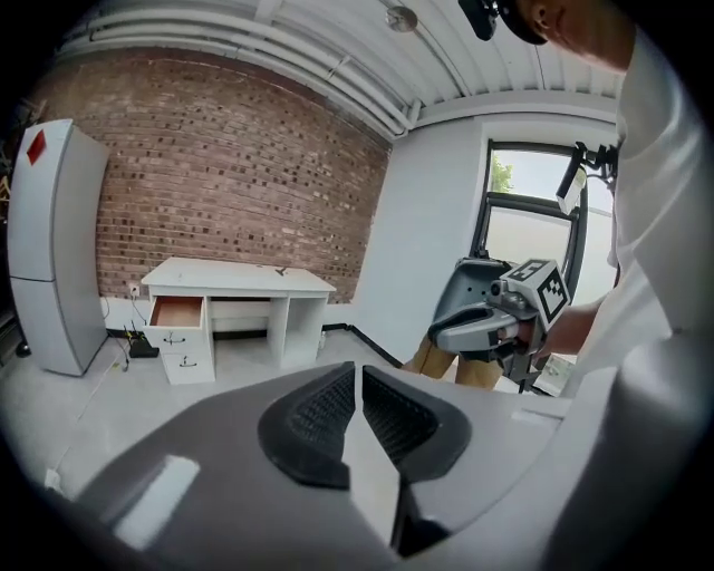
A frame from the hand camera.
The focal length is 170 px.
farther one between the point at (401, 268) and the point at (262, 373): point at (401, 268)
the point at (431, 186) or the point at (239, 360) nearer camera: point at (239, 360)
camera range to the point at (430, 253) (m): 1.53
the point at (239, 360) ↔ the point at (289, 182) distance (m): 1.60
